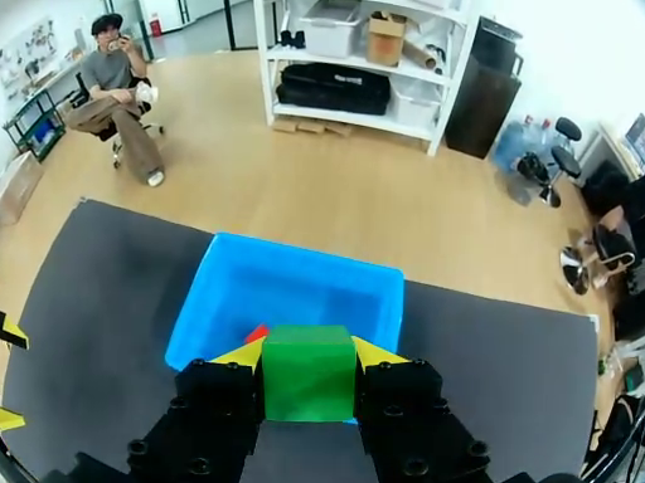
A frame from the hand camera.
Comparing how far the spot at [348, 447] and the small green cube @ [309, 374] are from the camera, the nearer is the small green cube @ [309, 374].
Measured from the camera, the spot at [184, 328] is 10 inches away.
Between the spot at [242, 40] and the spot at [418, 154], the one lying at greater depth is the spot at [242, 40].
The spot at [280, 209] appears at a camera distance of 53 inches.
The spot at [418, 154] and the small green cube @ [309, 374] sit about 69 inches from each other.
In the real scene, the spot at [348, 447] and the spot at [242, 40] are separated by 143 inches, point to point.
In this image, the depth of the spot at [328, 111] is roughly 61 inches.
